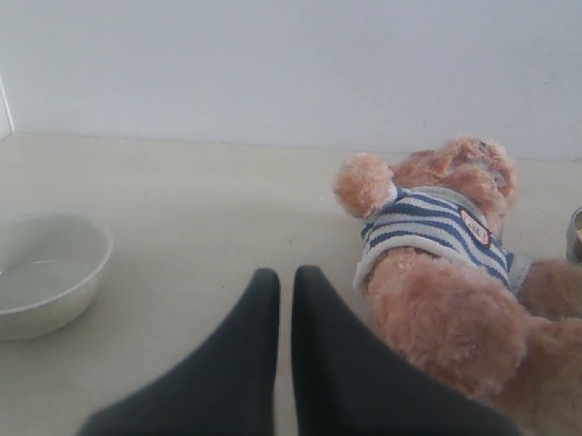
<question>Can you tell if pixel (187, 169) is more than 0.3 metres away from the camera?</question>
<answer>Yes.</answer>
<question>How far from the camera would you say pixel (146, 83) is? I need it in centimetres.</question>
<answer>Around 67.6 centimetres.</answer>
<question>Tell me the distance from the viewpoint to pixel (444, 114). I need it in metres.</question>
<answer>Around 0.656 metres.</answer>
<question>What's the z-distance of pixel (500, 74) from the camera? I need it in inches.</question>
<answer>Around 24.4 inches.</answer>
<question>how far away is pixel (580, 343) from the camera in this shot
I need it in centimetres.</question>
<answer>Around 23.4 centimetres.</answer>
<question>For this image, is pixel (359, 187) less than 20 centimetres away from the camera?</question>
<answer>No.</answer>
